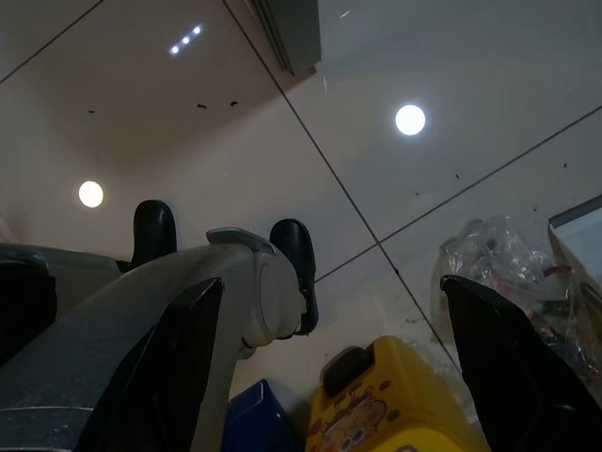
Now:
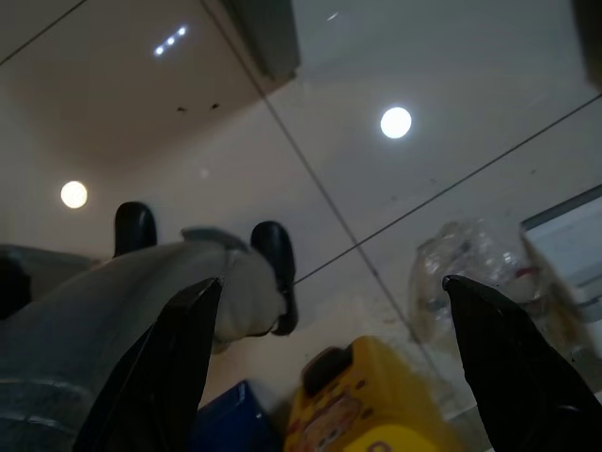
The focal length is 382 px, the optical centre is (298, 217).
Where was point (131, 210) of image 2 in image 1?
[150, 208]
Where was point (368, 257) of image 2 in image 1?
[389, 255]
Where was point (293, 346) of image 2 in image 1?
[312, 345]
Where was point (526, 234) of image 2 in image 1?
[555, 231]
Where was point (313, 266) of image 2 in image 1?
[334, 263]
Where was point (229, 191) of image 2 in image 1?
[247, 189]
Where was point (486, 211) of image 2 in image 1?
[512, 208]
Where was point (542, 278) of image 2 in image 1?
[571, 277]
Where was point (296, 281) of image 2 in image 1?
[317, 279]
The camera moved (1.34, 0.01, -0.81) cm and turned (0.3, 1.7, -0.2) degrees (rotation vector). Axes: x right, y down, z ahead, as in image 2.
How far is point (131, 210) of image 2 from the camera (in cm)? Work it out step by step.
Match in image 1: (150, 208)
Lens distortion: small
Without the rotation = (150, 208) rotated by (-0.3, -1.7, 0.2) degrees = (137, 209)
Parallax in x = 137 - 131 = 6 px, too small to triangulate
Depth ≈ 62.5 cm
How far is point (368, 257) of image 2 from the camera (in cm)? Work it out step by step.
Match in image 1: (389, 255)
Lens distortion: small
Without the rotation = (389, 255) rotated by (-0.3, -1.7, 0.2) degrees = (377, 257)
Parallax in x = 377 - 368 = 9 px, too small to triangulate
Depth ≈ 63.0 cm
